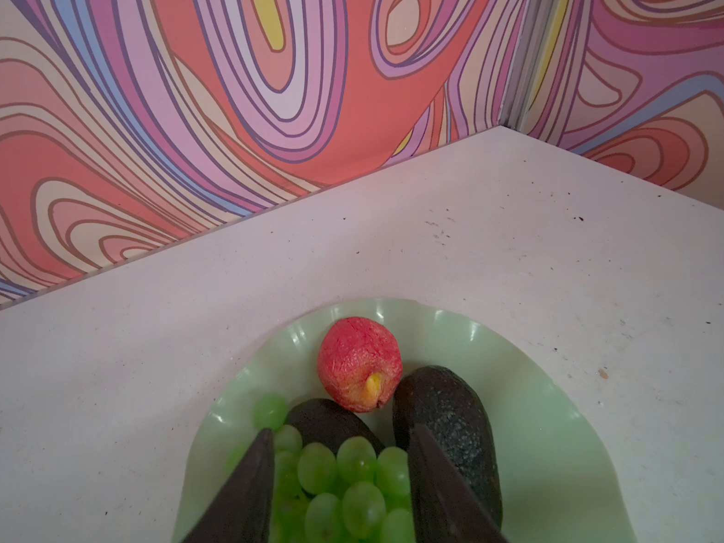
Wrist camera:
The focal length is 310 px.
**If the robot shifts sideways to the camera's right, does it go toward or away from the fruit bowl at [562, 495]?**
Toward.

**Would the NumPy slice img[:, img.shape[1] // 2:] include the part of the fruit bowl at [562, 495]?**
Yes.

